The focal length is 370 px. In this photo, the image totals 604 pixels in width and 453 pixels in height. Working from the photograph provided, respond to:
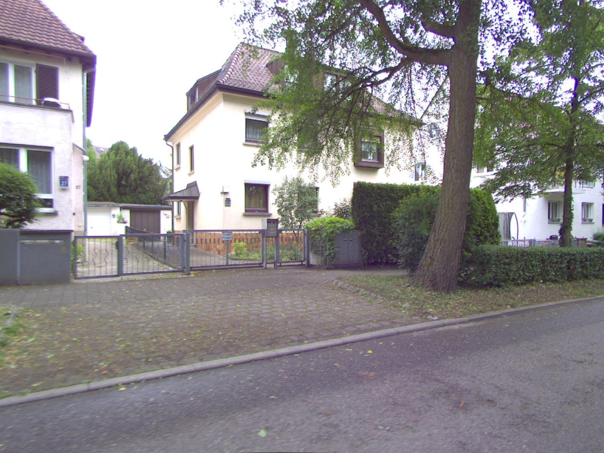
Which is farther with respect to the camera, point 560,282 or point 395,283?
point 560,282

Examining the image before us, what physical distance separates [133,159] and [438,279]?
35.0 meters

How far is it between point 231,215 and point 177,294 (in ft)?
27.3

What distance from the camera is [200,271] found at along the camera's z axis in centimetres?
1006

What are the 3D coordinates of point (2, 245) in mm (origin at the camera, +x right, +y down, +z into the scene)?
(-6109, 379, 7305)

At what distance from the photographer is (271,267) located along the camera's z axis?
11258 mm

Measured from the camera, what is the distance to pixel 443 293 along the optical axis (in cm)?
717

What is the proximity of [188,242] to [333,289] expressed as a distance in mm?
4633

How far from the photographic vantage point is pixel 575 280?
10291 mm

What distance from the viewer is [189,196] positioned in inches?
700

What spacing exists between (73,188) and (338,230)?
9.14m

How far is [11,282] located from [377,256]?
10255 millimetres

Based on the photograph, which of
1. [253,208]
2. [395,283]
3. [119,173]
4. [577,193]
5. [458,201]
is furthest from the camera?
[119,173]

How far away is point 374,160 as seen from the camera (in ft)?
61.4

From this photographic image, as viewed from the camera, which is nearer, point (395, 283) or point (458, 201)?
point (458, 201)

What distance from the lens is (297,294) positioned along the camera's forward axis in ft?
24.2

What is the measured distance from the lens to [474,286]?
26.6ft

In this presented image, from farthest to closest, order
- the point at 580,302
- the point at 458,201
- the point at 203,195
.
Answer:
the point at 203,195, the point at 580,302, the point at 458,201

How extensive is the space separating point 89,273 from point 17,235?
2.36m

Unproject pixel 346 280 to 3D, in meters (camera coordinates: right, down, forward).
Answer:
(0.96, 1.12, 8.09)

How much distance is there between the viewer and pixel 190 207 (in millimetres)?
19587

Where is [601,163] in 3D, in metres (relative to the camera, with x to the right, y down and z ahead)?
(8.76, -1.77, 11.30)

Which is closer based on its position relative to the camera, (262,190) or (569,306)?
(569,306)
